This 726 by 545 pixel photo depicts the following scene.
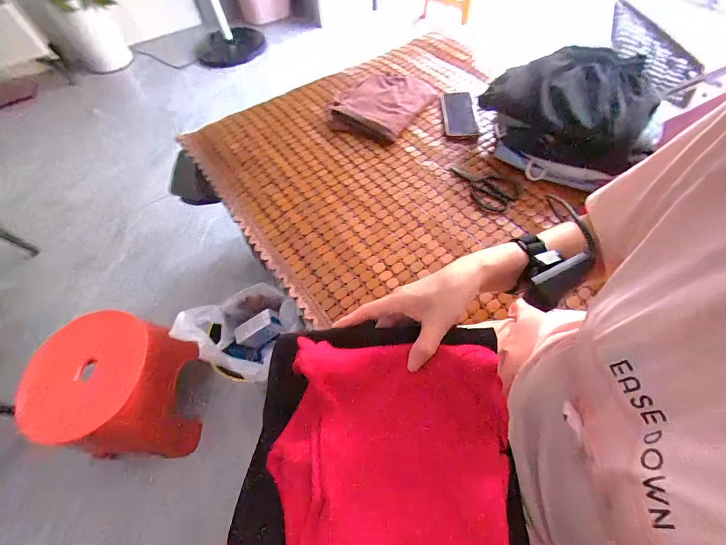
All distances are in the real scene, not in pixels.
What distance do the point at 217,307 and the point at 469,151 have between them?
26.36 inches

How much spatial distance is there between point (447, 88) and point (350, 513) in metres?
0.901

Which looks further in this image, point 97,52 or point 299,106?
point 97,52

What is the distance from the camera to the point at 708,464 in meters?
0.179

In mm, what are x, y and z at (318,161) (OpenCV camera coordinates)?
(-101, -249, 727)

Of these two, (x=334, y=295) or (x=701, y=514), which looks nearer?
(x=701, y=514)

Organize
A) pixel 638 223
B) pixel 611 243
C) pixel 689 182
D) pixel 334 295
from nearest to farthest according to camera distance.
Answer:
pixel 689 182 < pixel 638 223 < pixel 611 243 < pixel 334 295

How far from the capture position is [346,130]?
0.753m

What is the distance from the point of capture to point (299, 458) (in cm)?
30.4

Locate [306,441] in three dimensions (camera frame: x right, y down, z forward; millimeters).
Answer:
(-54, 162, 310)

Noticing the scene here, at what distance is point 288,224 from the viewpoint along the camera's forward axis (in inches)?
25.35

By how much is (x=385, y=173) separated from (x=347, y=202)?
111 mm

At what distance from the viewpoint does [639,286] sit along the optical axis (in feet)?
0.776

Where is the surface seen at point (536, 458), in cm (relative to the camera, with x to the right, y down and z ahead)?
(18.1, 19.5, 33.8)

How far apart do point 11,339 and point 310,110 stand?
119.2 cm

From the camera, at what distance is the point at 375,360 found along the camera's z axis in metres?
0.325

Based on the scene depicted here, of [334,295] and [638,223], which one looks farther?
[334,295]

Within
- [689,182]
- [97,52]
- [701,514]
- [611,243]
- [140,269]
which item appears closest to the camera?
[701,514]

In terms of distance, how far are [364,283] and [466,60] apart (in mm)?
745

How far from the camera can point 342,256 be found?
23.77 inches

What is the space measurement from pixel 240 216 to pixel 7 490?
82.4cm

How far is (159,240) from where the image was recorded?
45.75 inches

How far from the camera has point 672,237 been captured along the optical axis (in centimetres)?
22.6
